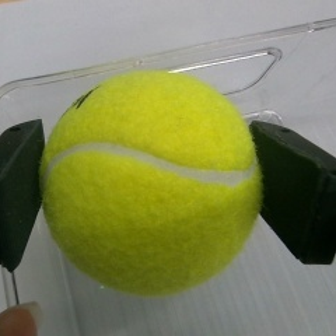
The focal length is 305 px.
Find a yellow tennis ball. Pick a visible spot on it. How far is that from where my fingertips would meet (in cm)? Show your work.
Where the fingertips would meet: pixel (139, 155), depth ≈ 10.8 cm
Yellow tennis ball: pixel (151, 182), depth ≈ 7.6 cm
Ahead = object depth - fingertip depth = 7.6 - 10.8 = -3.2 cm
Right of the fingertips ≈ 0.2 cm
Down from the fingertips ≈ 0.8 cm
Distance = sqrt(ahead^2 + right^2 + down^2) = sqrt((-3.2)^2 + 0.2^2 + 0.8^2) = 3.3 cm
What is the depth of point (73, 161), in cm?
8.4
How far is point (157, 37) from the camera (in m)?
0.210
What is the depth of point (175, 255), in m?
0.081
